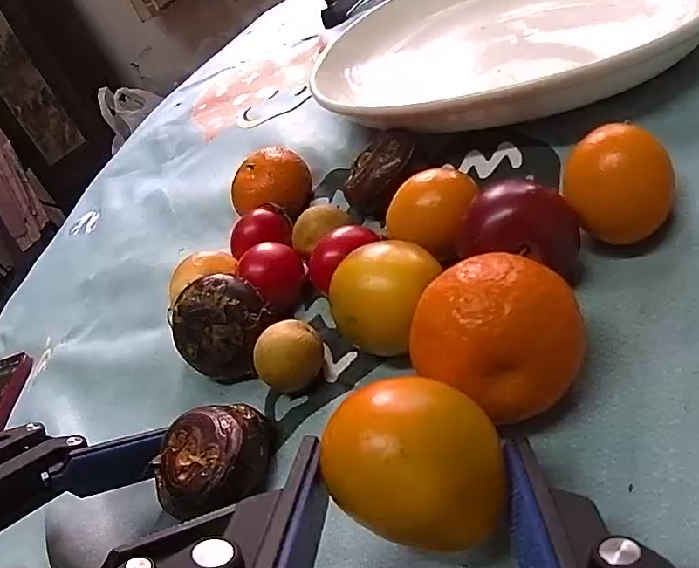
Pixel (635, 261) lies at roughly 15 centimetres from the camera.
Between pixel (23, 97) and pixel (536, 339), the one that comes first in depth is pixel (536, 339).
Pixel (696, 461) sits 10 centimetres from the camera.
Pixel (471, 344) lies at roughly 12 centimetres from the camera.
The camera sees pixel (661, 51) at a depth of 18 centimetres.
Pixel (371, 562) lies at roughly 13 centimetres from the camera.
